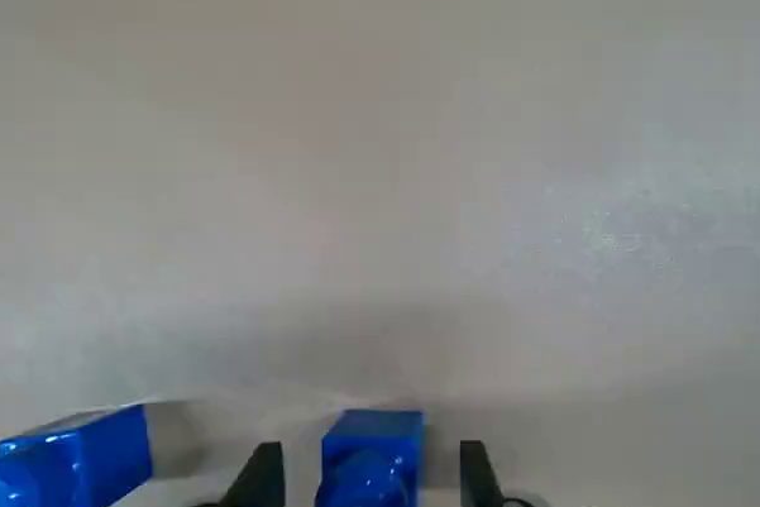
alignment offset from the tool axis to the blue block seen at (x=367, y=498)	left by 0.1 cm, down by 0.7 cm
